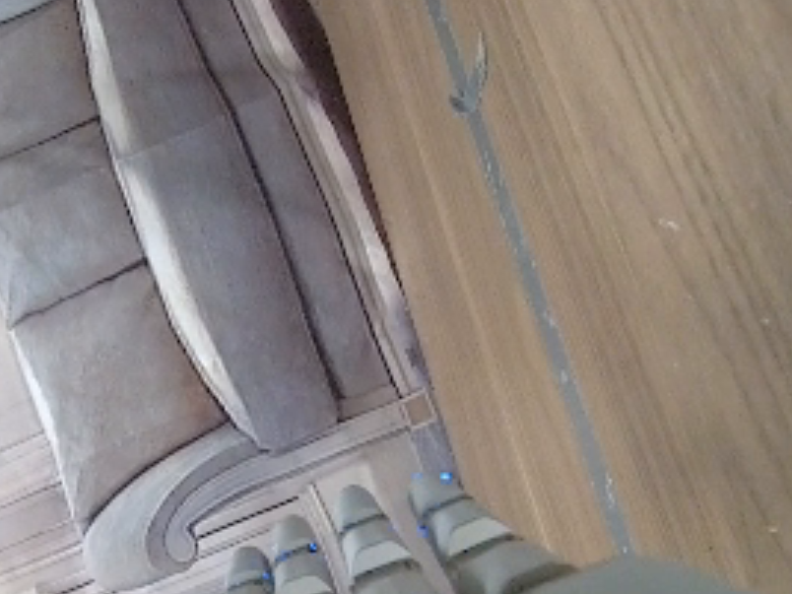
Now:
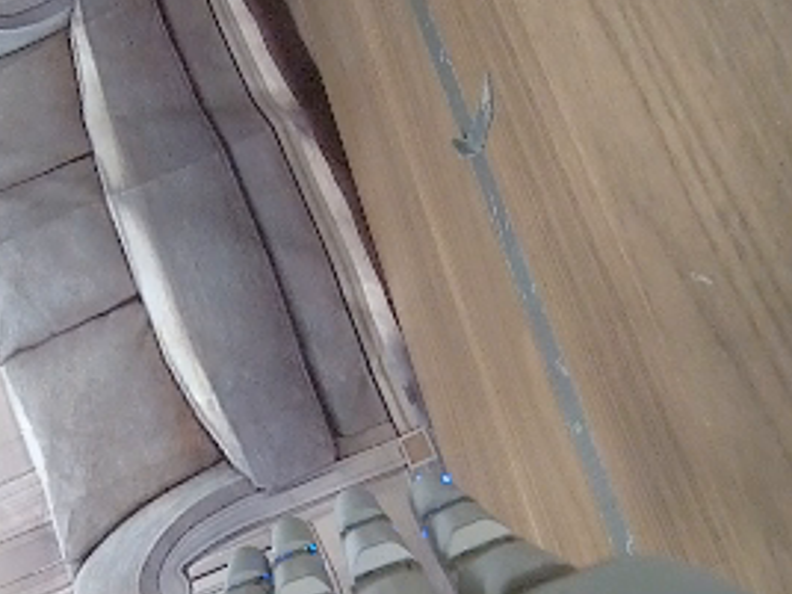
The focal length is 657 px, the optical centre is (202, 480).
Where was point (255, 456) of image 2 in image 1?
[259, 418]
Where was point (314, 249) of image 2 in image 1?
[319, 212]
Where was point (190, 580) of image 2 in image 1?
[196, 539]
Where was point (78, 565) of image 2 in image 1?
[86, 524]
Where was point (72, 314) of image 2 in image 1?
[80, 278]
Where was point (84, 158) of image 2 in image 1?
[91, 122]
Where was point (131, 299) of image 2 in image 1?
[138, 263]
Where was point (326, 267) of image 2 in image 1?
[330, 230]
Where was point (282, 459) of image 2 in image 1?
[285, 420]
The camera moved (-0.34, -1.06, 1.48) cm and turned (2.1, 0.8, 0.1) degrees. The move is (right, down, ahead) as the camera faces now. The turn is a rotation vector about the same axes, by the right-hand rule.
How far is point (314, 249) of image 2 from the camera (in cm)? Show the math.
Same point in image 1: (319, 212)
Lens distortion: small, but non-square pixels can throw off triangulation
Depth ≈ 60.2 cm
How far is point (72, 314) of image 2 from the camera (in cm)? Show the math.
Same point in image 1: (80, 278)
Lens distortion: small, but non-square pixels can throw off triangulation
Depth ≈ 62.0 cm
